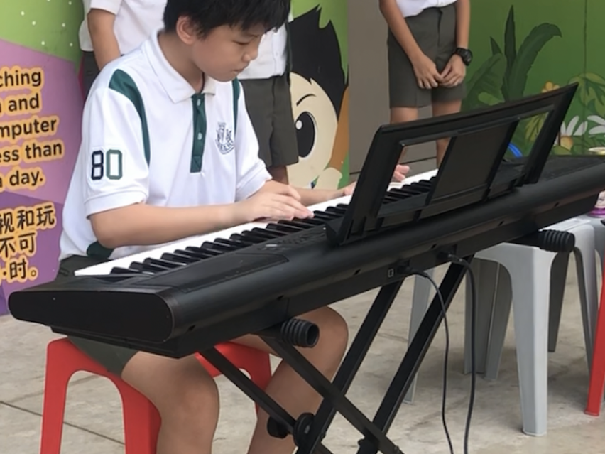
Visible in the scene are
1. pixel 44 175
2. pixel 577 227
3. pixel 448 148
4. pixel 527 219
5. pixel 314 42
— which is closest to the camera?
pixel 448 148

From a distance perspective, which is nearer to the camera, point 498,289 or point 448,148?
point 448,148

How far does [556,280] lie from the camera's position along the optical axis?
13.0 ft

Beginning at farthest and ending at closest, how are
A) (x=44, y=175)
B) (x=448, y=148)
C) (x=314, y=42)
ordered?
1. (x=314, y=42)
2. (x=44, y=175)
3. (x=448, y=148)

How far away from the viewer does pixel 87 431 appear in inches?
138

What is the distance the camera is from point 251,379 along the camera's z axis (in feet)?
8.64

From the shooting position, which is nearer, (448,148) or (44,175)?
(448,148)

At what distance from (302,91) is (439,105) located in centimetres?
61

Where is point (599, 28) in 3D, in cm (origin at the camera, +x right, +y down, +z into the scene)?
(147, -98, 638)

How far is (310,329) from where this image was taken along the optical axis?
2.02 metres

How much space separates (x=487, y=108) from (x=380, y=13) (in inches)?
186

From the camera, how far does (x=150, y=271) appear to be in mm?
2022

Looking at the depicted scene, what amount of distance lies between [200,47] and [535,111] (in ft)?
2.09

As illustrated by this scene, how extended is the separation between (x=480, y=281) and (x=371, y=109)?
3.17m

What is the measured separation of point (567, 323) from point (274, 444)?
1983mm

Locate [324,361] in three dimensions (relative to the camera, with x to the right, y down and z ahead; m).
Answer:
(0.04, 0.27, 2.60)

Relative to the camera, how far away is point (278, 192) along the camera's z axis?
2.37m

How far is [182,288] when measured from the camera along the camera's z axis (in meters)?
1.88

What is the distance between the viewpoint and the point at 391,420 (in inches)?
97.0

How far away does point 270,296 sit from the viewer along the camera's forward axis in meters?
1.98

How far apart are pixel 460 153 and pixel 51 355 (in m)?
0.97

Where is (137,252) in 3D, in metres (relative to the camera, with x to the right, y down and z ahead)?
(-0.32, 0.05, 2.50)

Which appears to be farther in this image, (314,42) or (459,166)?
(314,42)
